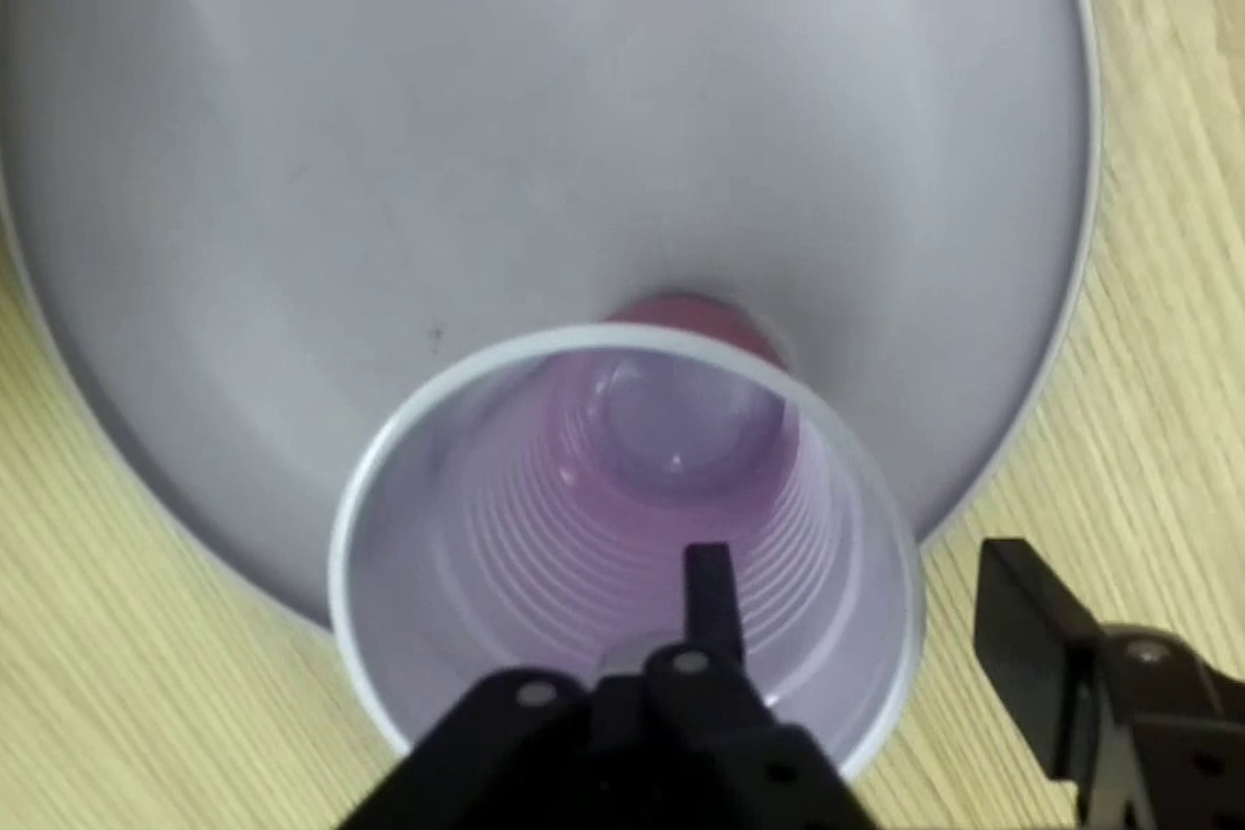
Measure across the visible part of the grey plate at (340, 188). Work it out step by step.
Actual size: about 26.4 cm
Opposite edges: (40, 312), (1066, 312)
Size in pixels = 1066 - 40 = 1026 px
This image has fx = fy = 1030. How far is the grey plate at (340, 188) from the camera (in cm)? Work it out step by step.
Distance from the camera = focal length * actual size / size in pixels = 1030 * 26.4 / 1026 = 26.5 cm
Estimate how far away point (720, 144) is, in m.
0.25
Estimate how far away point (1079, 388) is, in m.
0.26
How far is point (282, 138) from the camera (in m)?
0.26
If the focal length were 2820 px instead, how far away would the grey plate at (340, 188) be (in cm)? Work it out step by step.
Distance from the camera = focal length * actual size / size in pixels = 2820 * 26.4 / 1026 = 72.6 cm
